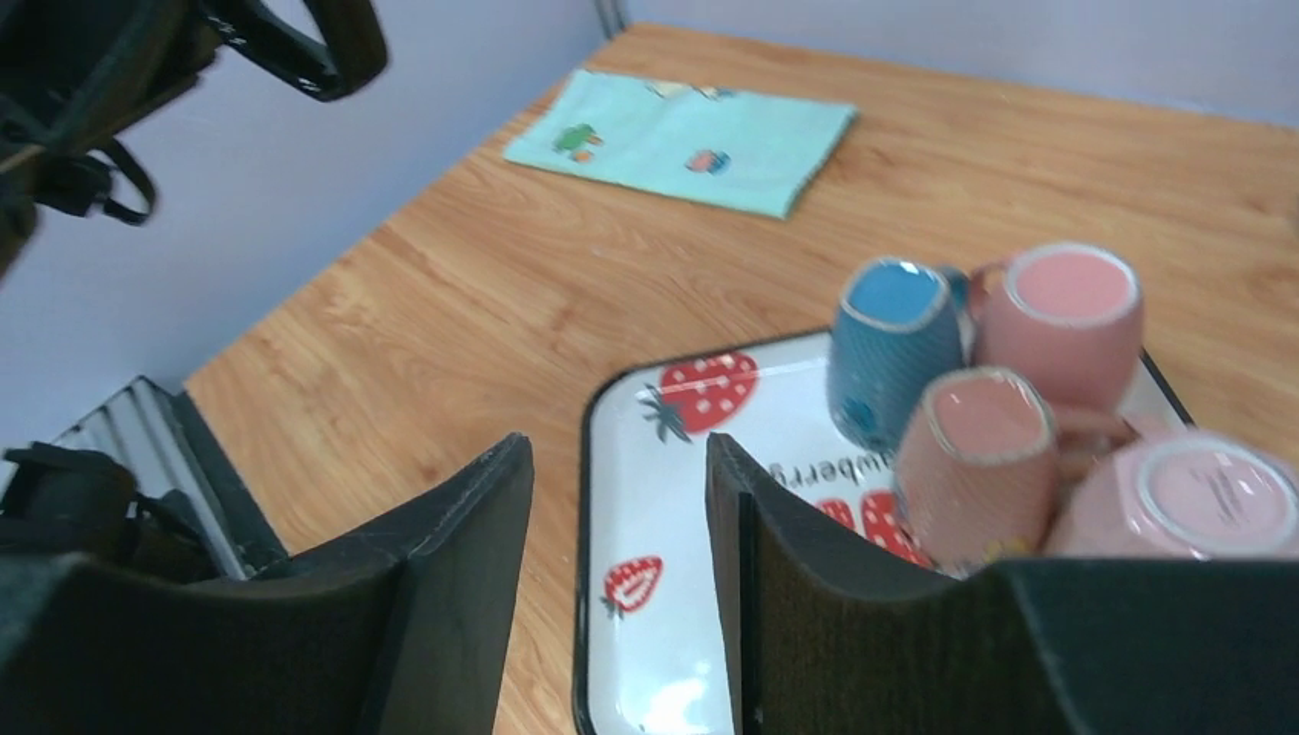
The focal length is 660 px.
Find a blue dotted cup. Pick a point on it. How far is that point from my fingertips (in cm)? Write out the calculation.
Where the fingertips would meet: at (617, 450), depth ≈ 14.9 cm
Blue dotted cup: at (895, 336), depth ≈ 33.8 cm
Ahead = object depth - fingertip depth = 33.8 - 14.9 = 18.9 cm
Right of the fingertips ≈ 13.5 cm
Down from the fingertips ≈ -3.4 cm
Straight-line distance = √(ahead² + right² + down²) = √(18.9² + 13.5² + (-3.4)²) = 23.5 cm
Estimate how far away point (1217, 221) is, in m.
0.442
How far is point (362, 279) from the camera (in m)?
0.696
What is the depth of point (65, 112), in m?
0.173
